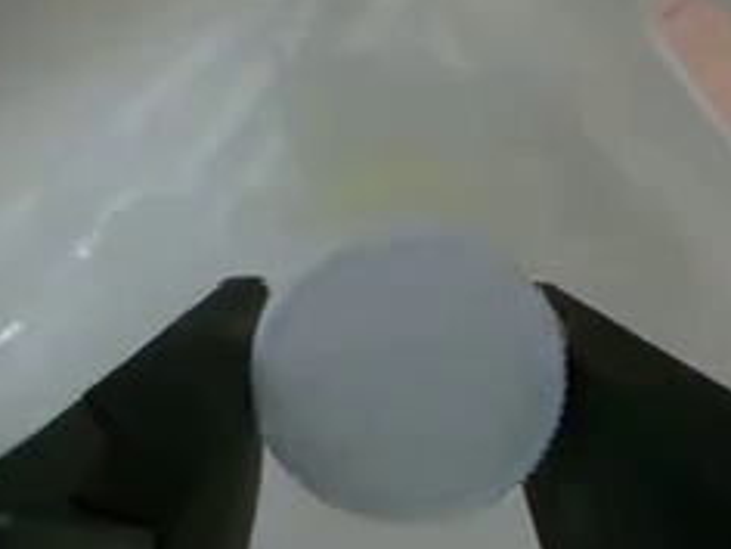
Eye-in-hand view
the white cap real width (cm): 2.6
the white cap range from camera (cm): 8.2
